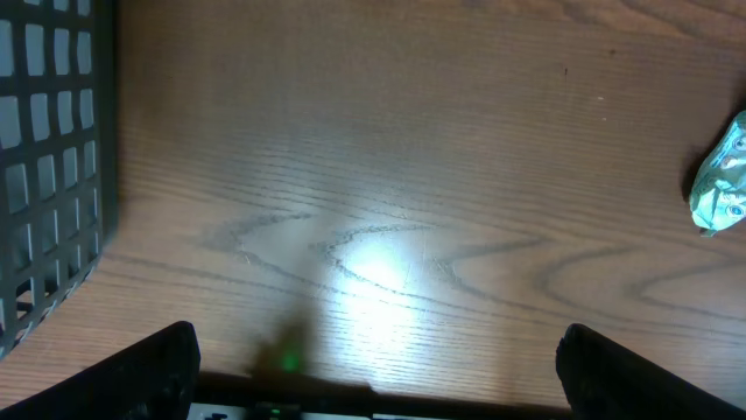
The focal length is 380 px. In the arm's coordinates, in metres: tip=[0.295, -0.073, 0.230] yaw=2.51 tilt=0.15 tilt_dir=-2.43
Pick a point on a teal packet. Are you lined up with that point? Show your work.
Teal packet: at (718, 188)
Where the gripper would land: (366, 164)
Gap right in the picture ≈ 0.280 m
Gap up in the picture ≈ -0.010 m
Picture right, in the arm's axes = (cos(yaw), sin(yaw)) = (cos(2.51), sin(2.51)) = (-0.807, 0.590)
Picture up, in the arm's axes = (-sin(yaw), cos(yaw)) = (-0.590, -0.807)
Move = gap right × picture right + gap up × picture up = 0.280 × (-0.807, 0.590) + (-0.010) × (-0.590, -0.807) = (-0.220, 0.173) m
Target = tip + move = (0.295, -0.073) + (-0.220, 0.173) = (0.075, 0.100) m
Distance to move = √((-0.220)² + 0.173²) = 0.280 m
Lined up (within 0.02 m)? 0.280 ≥ 0.02, so no
